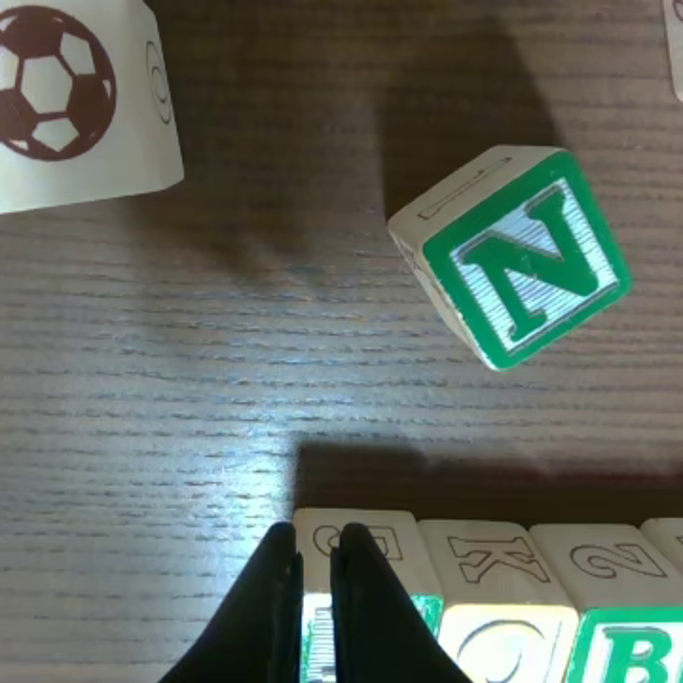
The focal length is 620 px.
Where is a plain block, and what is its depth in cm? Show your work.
Position in the image: (507, 632)
Edge pixels: (444, 601), (568, 601)
Size in pixels = 568 - 444 = 124 px
Real size ≈ 2.7 cm
Distance = focal length * real size / size in pixels = 620 * 2.7 / 124 = 13.5 cm
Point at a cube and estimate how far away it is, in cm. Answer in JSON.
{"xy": [52, 76], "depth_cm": 8.9}
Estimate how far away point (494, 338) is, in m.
0.109
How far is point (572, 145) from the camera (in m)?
0.129
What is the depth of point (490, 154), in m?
0.124
